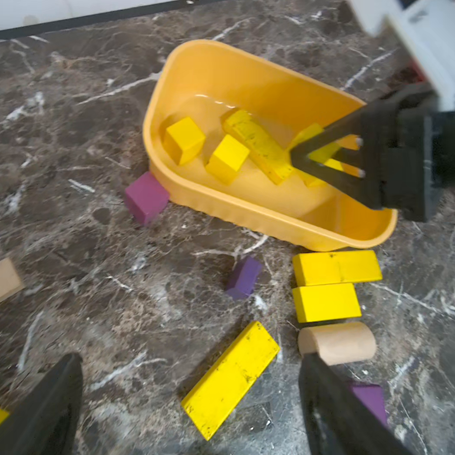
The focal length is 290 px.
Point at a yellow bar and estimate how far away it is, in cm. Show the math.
Position in the image: (230, 378)
Endpoints: (213, 365), (247, 392)
Size in the image = sqrt((247 - 213)^2 + (392 - 365)^2) = 43 px
Actual size: about 3.4 cm
Depth = focal length * actual size / size in the image = 290 * 3.4 / 43 = 22.9 cm
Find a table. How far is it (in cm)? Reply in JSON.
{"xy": [2, 147], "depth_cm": 28.2}
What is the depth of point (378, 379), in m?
0.28
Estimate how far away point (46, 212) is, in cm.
26.9
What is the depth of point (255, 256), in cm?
29.8
